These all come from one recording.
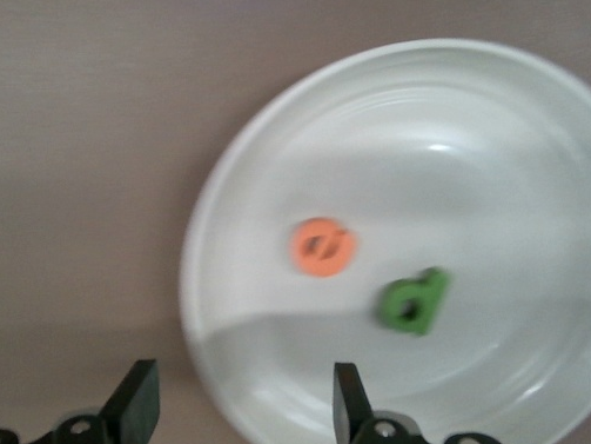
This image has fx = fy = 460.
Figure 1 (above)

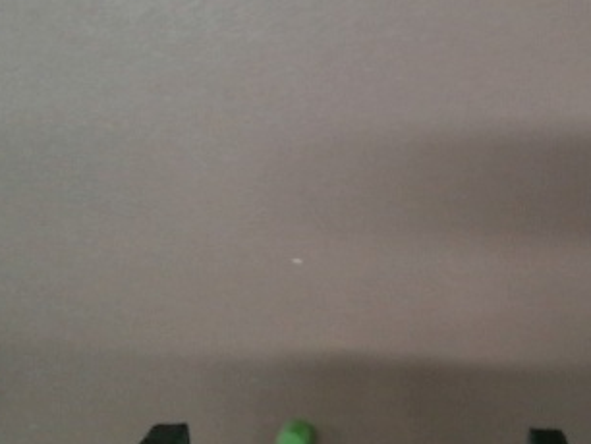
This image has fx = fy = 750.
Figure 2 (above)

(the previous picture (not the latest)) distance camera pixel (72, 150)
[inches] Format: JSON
{"estimate_in": 8}
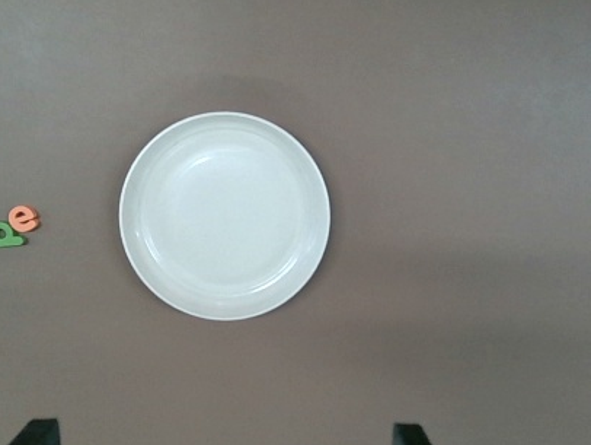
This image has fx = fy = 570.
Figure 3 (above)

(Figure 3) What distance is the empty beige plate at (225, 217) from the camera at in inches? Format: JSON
{"estimate_in": 22}
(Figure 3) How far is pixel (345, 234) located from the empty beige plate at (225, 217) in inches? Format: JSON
{"estimate_in": 5}
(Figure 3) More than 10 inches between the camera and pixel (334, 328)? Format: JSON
{"estimate": true}
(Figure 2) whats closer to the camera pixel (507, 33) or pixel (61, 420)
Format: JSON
{"estimate": "pixel (507, 33)"}
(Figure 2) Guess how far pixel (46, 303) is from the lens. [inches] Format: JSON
{"estimate_in": 10}
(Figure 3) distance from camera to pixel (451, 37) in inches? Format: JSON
{"estimate_in": 21}
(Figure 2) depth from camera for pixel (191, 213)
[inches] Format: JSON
{"estimate_in": 9}
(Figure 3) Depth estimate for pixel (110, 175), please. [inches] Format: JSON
{"estimate_in": 21}
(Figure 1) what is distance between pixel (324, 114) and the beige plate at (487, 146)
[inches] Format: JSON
{"estimate_in": 3}
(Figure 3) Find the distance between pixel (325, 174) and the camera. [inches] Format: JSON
{"estimate_in": 22}
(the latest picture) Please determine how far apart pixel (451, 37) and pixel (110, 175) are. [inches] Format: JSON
{"estimate_in": 14}
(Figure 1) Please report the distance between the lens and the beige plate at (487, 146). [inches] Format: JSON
{"estimate_in": 8}
